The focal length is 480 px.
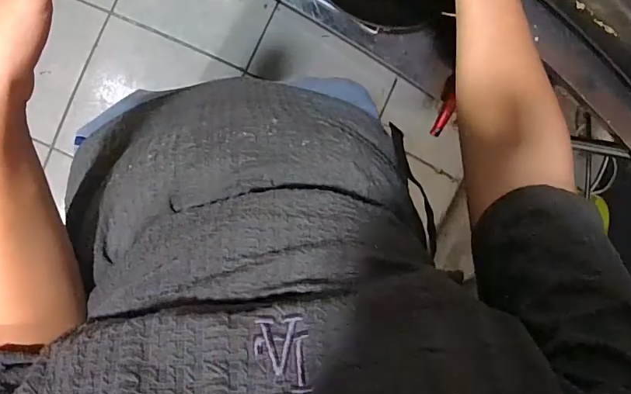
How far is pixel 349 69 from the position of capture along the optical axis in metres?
1.32

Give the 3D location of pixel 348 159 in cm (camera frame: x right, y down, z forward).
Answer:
(2.6, -2.9, 37.2)

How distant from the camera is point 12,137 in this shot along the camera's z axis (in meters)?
0.24

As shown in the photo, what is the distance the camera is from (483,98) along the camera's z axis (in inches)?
14.23

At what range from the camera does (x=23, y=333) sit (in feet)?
0.90

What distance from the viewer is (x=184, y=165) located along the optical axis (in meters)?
0.34

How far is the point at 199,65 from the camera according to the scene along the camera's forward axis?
1.28 metres

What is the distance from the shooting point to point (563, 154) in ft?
1.12

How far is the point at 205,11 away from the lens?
1232 mm

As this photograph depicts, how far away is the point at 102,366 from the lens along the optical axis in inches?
7.94

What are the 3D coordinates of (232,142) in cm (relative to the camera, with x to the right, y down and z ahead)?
(-6.1, -4.1, 35.1)

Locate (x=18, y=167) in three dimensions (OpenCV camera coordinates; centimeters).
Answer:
(-17.9, -1.7, 25.1)
